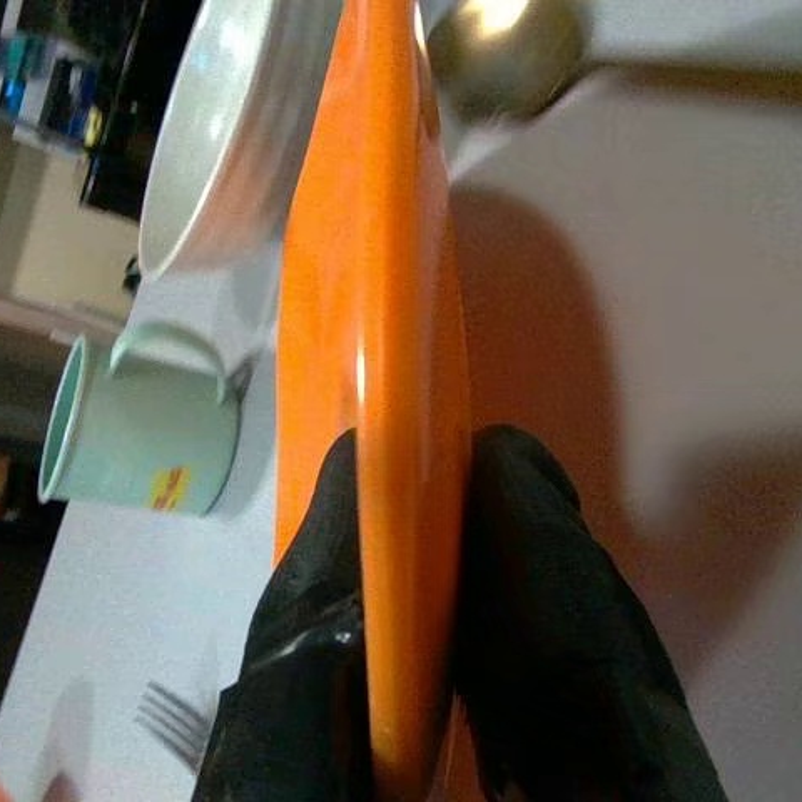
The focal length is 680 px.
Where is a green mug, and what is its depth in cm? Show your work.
Location: (141, 430)
Edge pixels: (134, 505), (150, 323)
Size in pixels = sqrt((150 - 134)^2 + (505 - 323)^2) = 183 px
Real size: about 8.4 cm
Distance = focal length * real size / size in pixels = 680 * 8.4 / 183 = 31.2 cm
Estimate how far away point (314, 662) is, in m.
0.060
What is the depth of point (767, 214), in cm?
12.4
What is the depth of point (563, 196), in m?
0.171
